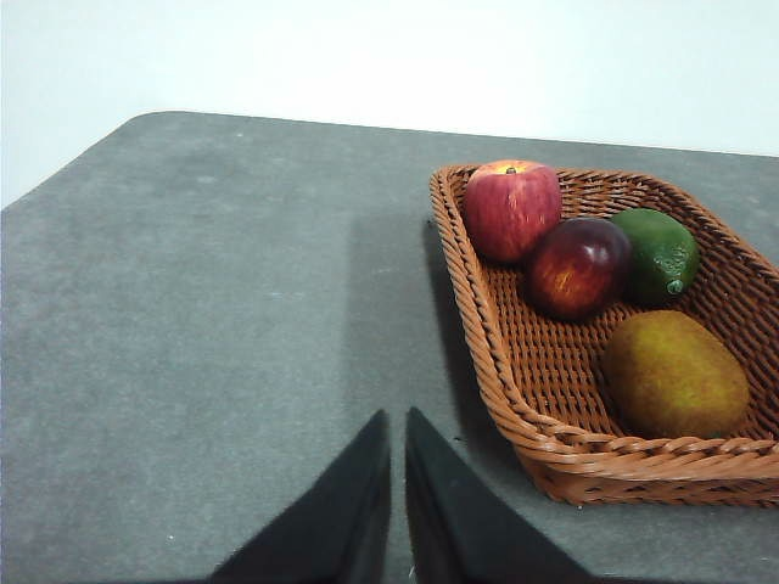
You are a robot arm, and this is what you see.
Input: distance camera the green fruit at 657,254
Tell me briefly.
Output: Approximately 35 centimeters.
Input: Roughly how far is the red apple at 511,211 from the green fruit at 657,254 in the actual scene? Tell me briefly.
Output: Estimated: 9 centimeters.
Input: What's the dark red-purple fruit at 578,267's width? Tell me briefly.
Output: roughly 7 centimeters
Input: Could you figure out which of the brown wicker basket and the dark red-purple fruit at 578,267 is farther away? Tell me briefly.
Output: Looks like the dark red-purple fruit.
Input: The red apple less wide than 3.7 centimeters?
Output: no
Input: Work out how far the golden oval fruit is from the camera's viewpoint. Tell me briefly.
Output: 25 centimeters or so.
